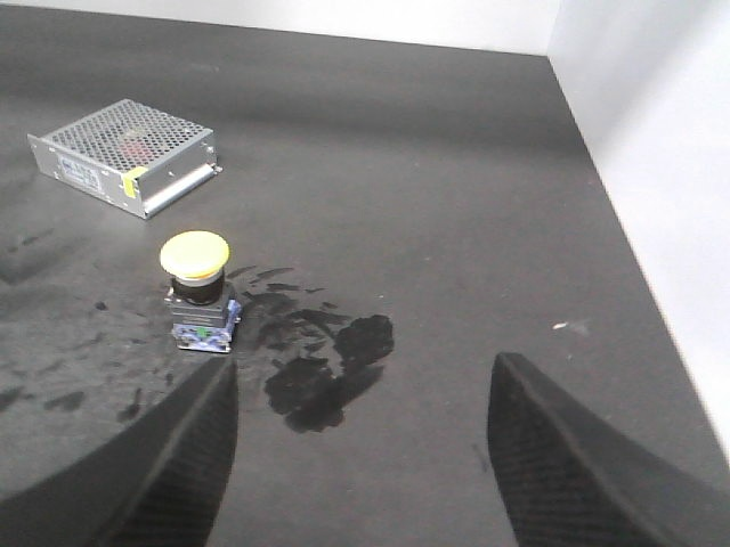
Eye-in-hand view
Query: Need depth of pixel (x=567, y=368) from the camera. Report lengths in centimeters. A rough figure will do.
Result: ~37 cm.
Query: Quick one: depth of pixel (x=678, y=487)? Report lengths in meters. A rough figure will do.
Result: ~0.07 m.
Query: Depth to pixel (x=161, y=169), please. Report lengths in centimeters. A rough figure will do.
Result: ~47 cm.
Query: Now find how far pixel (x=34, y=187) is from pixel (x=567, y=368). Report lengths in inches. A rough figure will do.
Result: ~18 in.
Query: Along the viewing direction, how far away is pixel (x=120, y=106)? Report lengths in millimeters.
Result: ~533 mm.
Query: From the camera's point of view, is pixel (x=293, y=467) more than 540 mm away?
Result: No.
